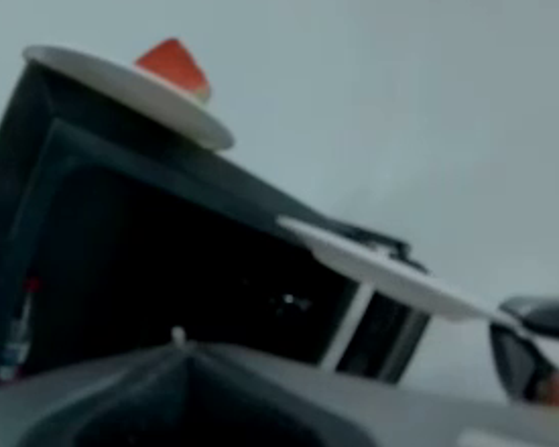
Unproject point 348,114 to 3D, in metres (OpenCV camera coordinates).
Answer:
(0.190, -0.280, 0.801)

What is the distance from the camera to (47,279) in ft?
1.17

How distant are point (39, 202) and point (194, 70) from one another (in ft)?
0.39

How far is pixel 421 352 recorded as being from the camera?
2.099 feet

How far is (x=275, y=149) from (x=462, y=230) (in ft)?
1.44

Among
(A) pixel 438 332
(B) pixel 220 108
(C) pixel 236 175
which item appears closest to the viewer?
(C) pixel 236 175

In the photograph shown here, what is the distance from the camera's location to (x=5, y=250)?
0.10 m

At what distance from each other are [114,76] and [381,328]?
0.34m

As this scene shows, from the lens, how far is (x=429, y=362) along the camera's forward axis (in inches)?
24.58

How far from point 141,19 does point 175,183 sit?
43.0 centimetres

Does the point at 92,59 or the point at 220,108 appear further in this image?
the point at 220,108

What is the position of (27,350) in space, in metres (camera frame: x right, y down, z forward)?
(-0.350, 0.201, 0.333)

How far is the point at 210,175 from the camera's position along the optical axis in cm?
17.2

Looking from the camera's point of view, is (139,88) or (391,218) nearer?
(139,88)

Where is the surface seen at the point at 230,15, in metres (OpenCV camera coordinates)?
(-0.073, -0.398, 0.509)

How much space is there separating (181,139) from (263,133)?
49.7 cm

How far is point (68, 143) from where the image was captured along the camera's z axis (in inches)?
4.28

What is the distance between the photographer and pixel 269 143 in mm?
645

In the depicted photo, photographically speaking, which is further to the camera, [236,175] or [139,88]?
[236,175]

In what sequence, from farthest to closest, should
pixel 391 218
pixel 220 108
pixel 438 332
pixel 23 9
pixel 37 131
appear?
pixel 391 218 → pixel 438 332 → pixel 220 108 → pixel 23 9 → pixel 37 131

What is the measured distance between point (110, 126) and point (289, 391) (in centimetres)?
12.7

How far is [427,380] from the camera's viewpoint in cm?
61.5

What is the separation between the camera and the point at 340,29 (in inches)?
28.35
